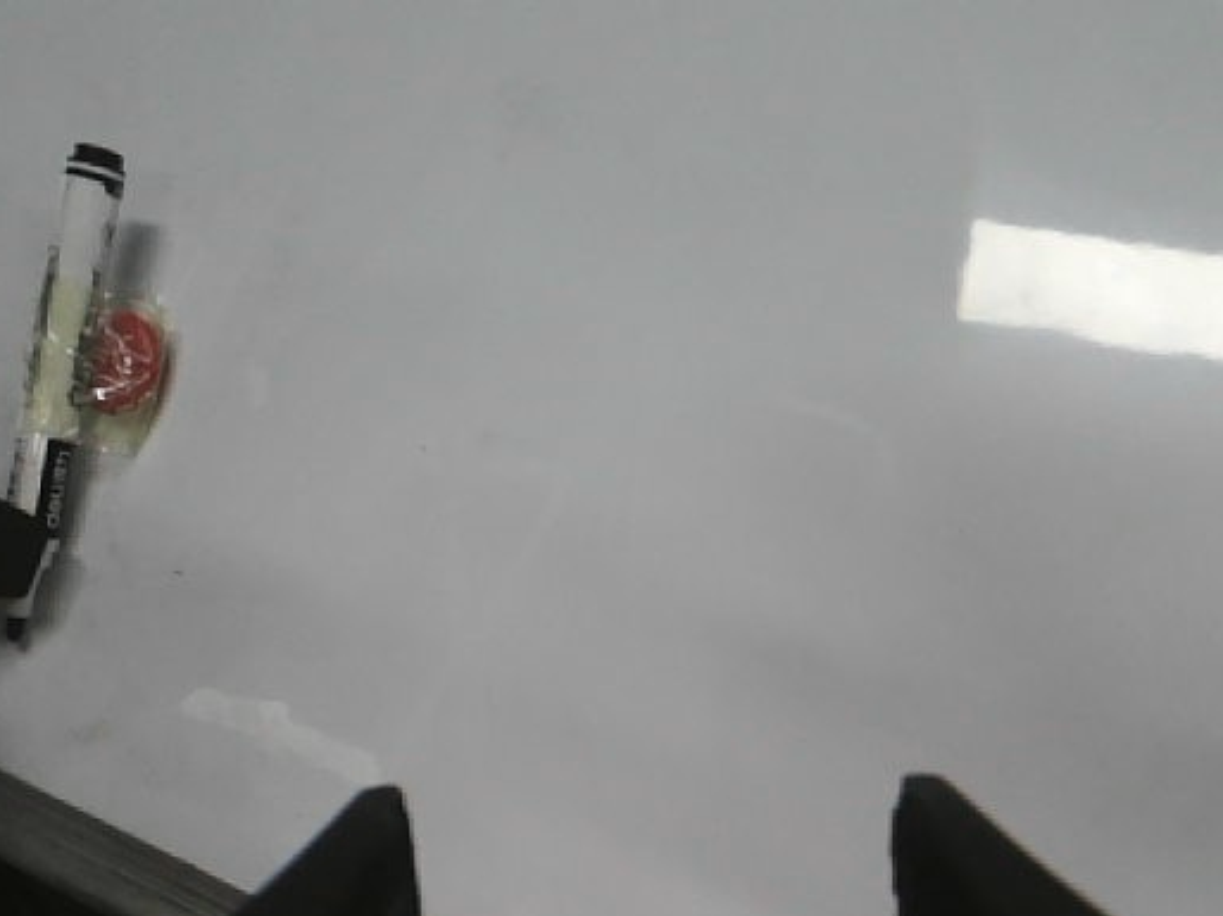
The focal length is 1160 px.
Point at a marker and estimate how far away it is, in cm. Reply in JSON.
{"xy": [96, 172], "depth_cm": 32.1}
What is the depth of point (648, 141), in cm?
31.5
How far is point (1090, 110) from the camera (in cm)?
28.1
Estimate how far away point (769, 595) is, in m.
0.28
